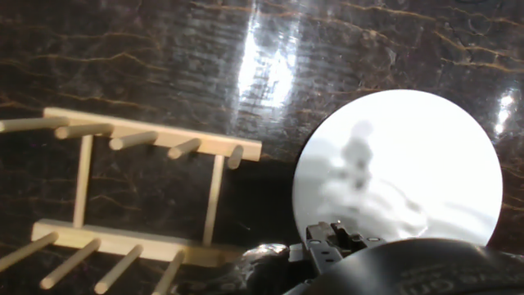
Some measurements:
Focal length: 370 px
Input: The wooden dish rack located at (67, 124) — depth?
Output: Maybe 36.1 cm.
